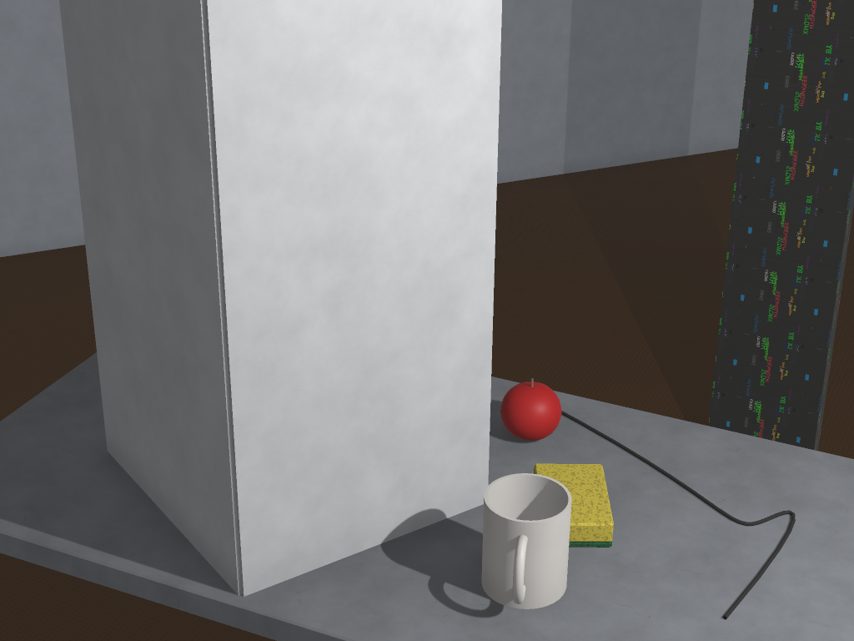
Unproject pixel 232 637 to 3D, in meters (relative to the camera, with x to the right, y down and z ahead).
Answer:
(-0.350, 0.568, 2.704)

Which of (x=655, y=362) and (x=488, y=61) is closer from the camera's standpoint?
(x=488, y=61)

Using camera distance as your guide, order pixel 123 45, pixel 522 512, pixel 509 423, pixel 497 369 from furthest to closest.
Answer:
pixel 497 369
pixel 509 423
pixel 522 512
pixel 123 45

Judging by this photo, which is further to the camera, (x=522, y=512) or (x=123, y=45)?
(x=522, y=512)

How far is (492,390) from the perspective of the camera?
181.5 cm

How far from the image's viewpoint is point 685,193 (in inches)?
180.34

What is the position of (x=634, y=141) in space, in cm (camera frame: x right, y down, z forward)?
(65.6, -56.6, 476.4)

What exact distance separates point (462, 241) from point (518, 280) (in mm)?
2601

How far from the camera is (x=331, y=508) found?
1476 millimetres

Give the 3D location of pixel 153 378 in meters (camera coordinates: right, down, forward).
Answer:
(-0.272, 0.058, 1.501)

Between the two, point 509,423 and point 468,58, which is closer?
point 468,58

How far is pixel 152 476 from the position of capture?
158.1 centimetres

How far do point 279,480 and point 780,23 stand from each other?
1.717m

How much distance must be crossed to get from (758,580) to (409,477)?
359 millimetres

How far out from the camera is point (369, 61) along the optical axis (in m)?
1.298

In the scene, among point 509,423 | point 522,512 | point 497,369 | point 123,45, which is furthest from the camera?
point 497,369

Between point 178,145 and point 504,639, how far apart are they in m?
0.541

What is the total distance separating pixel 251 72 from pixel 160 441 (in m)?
0.459

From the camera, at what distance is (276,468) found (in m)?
1.416

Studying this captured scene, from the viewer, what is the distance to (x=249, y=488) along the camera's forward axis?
4.616 ft

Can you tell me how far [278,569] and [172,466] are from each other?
0.157 m

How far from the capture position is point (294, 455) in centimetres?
142.2

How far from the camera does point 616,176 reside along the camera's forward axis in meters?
4.699
